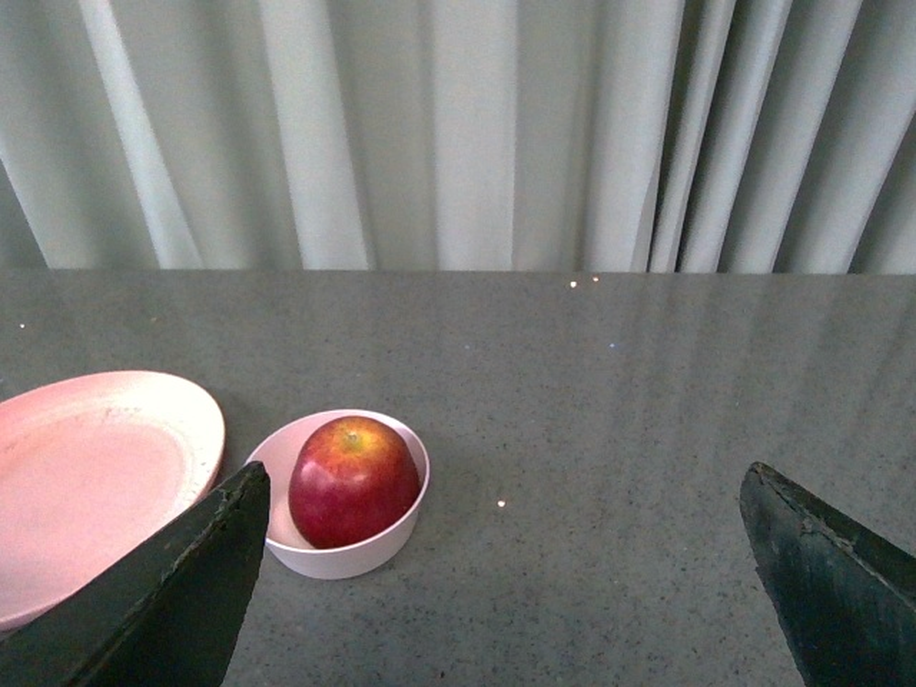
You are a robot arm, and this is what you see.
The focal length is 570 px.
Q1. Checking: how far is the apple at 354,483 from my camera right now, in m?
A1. 0.335 meters.

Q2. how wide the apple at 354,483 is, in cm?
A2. 8.1 centimeters.

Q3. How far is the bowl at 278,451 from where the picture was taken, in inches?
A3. 15.7 inches.

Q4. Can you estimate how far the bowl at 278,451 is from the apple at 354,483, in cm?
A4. 9.2 centimeters.

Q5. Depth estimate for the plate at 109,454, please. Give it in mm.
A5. 445 millimeters.

